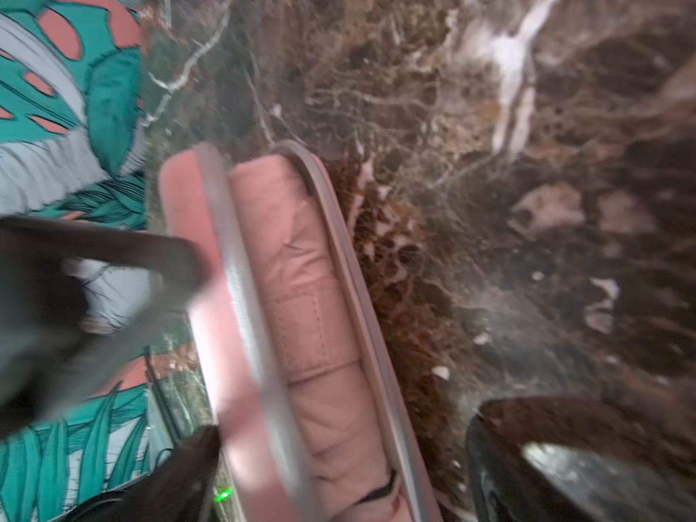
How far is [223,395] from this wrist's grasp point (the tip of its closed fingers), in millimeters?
40

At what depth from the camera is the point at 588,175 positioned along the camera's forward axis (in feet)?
0.243

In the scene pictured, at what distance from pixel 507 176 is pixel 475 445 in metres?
0.074

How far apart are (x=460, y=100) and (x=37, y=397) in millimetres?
169

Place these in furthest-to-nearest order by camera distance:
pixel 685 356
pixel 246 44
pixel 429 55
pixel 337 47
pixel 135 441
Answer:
pixel 135 441, pixel 246 44, pixel 337 47, pixel 429 55, pixel 685 356

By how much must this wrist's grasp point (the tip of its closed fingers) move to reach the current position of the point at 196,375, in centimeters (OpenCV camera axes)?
(-16.5, 6.4, 22.0)

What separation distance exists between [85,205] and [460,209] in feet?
1.717

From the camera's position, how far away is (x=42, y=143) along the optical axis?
0.364m

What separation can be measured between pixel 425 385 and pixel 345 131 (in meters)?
0.104

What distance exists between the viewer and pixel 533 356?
0.085 meters

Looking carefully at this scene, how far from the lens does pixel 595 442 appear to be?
76 millimetres

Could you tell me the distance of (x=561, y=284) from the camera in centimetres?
7.9

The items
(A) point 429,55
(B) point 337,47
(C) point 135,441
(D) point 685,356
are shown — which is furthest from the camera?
(C) point 135,441

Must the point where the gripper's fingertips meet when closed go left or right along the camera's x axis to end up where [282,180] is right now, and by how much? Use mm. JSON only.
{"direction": "left", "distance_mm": 23}

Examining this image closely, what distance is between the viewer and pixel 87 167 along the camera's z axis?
0.401 m

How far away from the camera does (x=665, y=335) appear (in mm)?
67

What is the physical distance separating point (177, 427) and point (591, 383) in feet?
1.570

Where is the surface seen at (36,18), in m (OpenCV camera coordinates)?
(-0.364, -0.264, 0.339)

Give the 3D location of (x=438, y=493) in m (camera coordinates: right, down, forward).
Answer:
(0.034, 0.082, 0.110)

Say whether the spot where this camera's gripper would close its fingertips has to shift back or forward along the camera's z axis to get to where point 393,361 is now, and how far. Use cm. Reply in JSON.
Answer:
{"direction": "forward", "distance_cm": 2.7}

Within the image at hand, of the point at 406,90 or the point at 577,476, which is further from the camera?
the point at 406,90

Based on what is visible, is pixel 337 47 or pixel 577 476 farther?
pixel 337 47

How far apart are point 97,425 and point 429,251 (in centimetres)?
67.5

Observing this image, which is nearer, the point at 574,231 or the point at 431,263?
the point at 574,231

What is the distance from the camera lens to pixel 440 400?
10.7 cm

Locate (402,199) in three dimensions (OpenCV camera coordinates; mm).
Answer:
(21, -22, 113)

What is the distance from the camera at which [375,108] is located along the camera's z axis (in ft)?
0.390
